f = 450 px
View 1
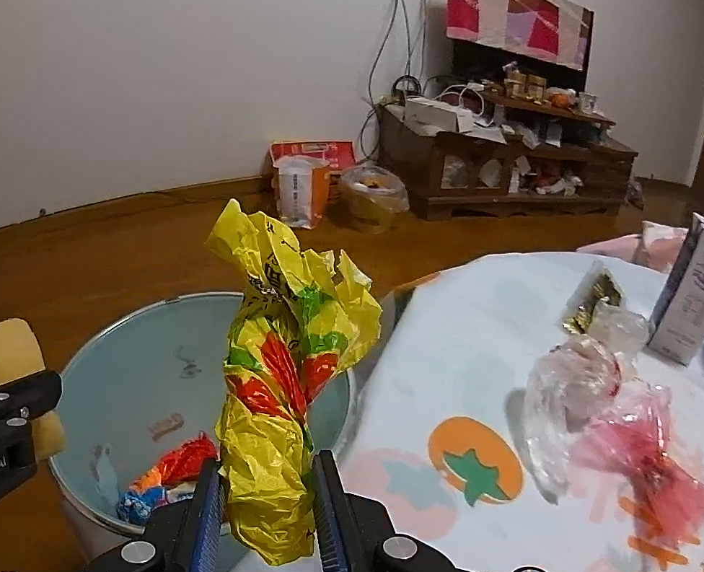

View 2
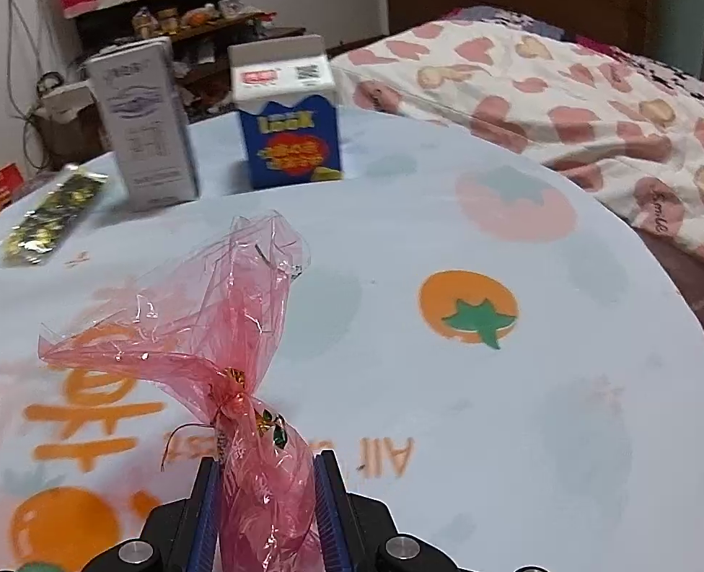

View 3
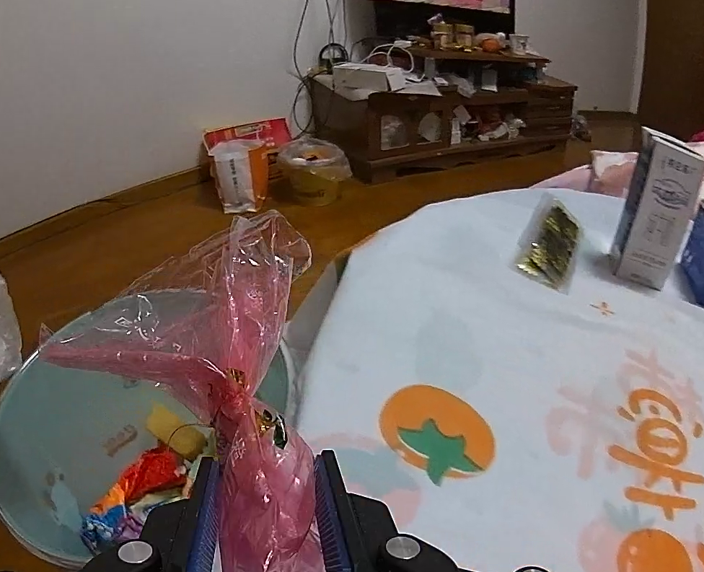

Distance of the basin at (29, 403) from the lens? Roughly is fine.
26 cm
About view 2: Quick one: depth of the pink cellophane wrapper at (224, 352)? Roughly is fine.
12 cm
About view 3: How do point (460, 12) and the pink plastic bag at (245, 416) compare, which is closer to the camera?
The pink plastic bag at (245, 416)
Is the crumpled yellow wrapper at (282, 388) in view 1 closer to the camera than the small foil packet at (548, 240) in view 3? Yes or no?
Yes
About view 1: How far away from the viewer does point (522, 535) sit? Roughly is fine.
20 cm
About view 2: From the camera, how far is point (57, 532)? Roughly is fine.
13 cm
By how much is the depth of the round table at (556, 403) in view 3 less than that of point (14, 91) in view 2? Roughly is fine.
117 cm
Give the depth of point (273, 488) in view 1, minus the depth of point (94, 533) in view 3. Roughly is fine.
-16 cm
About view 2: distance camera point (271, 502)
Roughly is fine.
10 cm
